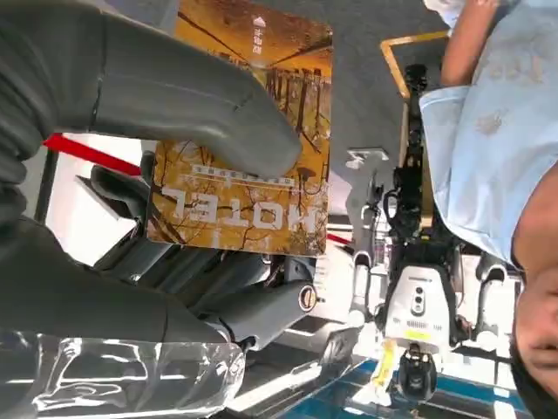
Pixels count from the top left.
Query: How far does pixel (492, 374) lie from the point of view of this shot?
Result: 4.87 metres from the camera.
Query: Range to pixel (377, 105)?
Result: 2.48 metres or so.
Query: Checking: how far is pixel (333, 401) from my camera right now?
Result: Maybe 3.97 metres.
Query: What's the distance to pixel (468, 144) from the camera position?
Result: 0.65 metres.
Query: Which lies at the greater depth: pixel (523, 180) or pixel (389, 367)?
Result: Probably pixel (389, 367).
